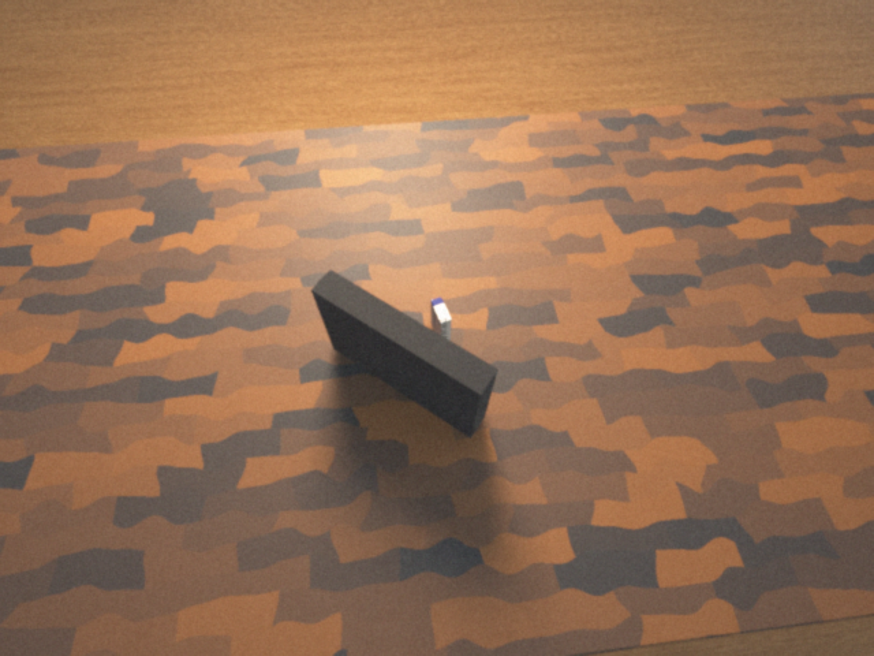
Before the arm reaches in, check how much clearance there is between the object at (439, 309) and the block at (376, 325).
4.7 cm.
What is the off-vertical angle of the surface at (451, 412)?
0 deg.
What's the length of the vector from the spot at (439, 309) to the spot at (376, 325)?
11.5 cm.
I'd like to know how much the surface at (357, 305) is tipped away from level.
0 deg.
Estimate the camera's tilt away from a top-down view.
30 deg.
